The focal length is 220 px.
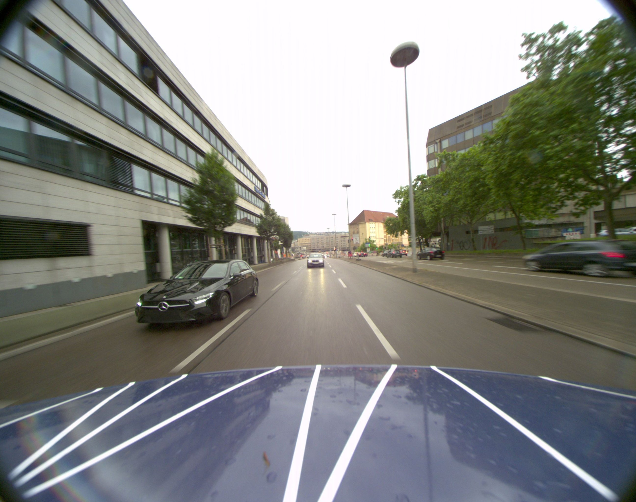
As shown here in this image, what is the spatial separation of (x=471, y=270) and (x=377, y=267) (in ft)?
20.9

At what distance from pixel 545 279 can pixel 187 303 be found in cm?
1281

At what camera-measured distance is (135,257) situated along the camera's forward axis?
1265cm

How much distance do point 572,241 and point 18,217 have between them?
42.6 metres

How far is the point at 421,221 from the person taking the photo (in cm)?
4506

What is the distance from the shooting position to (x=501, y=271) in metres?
12.5

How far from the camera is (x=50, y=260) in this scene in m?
8.72

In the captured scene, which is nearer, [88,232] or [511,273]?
[88,232]

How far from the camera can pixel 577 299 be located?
5.33m

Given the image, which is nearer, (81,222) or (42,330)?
(42,330)

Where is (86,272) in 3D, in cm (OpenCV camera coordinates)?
(-1039, 87, 998)

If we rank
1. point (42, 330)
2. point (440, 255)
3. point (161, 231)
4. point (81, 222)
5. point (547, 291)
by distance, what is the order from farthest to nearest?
point (440, 255), point (161, 231), point (81, 222), point (547, 291), point (42, 330)

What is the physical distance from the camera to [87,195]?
10.3 meters

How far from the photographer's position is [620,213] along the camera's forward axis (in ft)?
105

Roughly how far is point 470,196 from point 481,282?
78.4 feet

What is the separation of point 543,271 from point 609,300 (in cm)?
768

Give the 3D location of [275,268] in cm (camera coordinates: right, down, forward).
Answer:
(-454, 158, 2320)

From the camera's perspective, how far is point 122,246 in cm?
1189

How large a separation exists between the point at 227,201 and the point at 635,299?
16.1m

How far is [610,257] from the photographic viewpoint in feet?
27.1

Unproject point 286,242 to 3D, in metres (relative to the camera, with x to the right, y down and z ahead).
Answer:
(-6.20, -2.22, 43.05)

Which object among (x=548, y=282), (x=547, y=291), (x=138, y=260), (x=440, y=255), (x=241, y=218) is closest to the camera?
(x=547, y=291)

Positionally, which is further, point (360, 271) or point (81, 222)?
point (360, 271)
